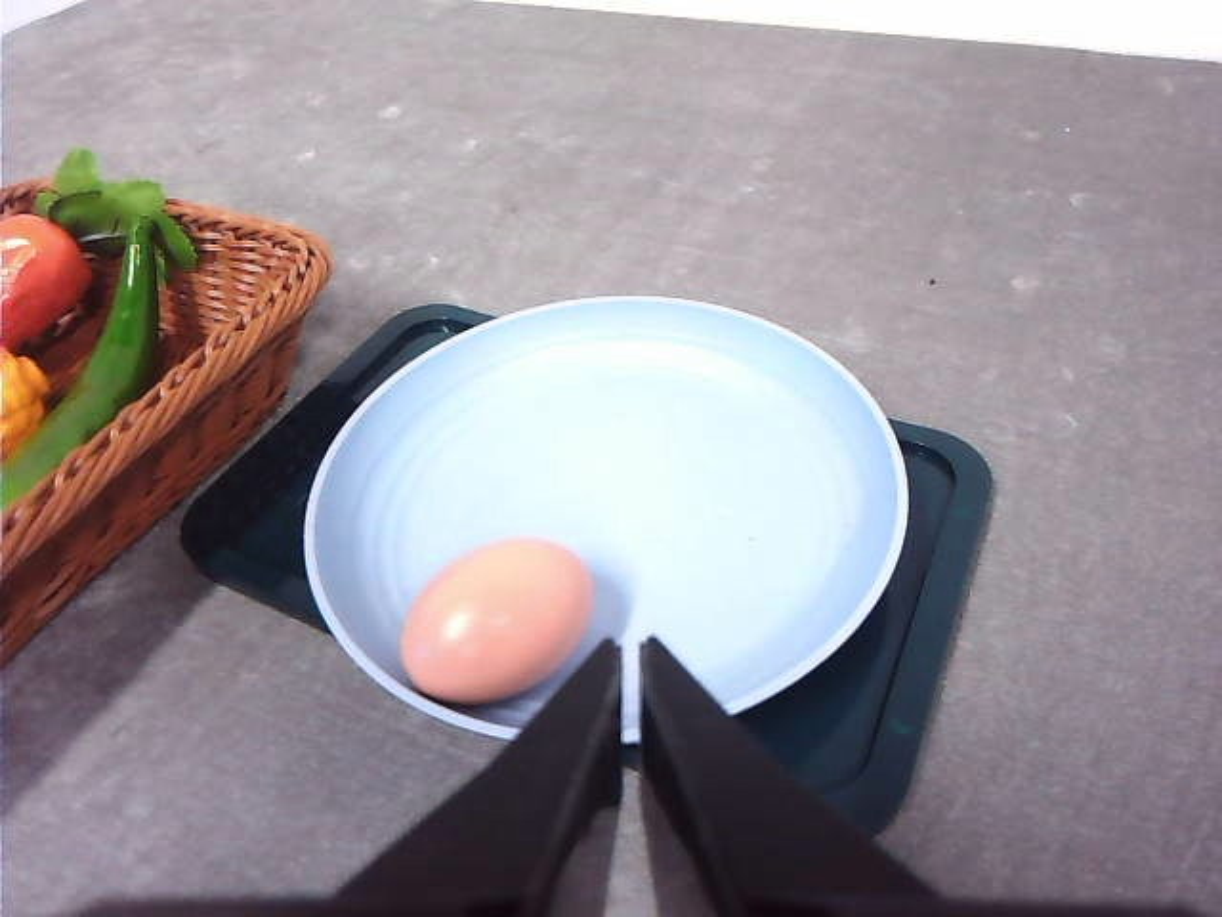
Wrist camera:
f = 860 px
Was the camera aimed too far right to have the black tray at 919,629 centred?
no

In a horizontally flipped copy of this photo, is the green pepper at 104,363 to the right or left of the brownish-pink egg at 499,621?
right

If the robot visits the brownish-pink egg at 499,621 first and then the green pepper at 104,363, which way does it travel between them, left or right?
left

